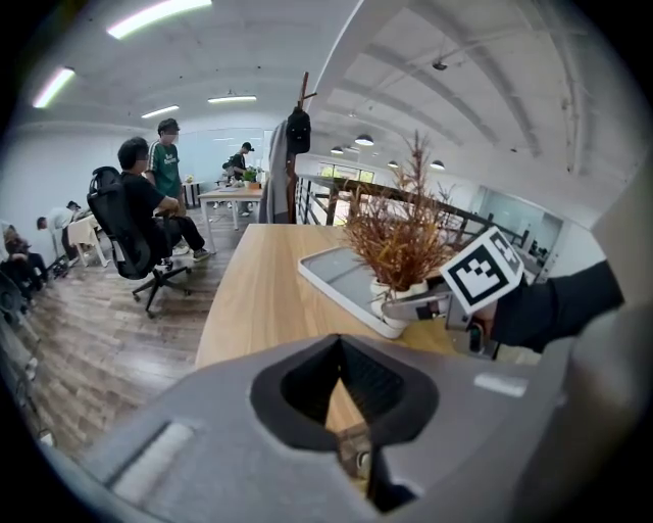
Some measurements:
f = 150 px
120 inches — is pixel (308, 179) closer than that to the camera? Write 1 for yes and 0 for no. 1
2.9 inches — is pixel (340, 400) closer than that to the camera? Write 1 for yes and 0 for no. 0
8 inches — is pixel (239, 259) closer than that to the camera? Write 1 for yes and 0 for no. 0
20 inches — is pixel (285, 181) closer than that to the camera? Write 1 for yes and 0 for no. 0
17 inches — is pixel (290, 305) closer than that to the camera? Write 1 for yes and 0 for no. 1
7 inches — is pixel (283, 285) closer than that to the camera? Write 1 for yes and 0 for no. 0
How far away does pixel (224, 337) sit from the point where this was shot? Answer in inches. 8.6 inches
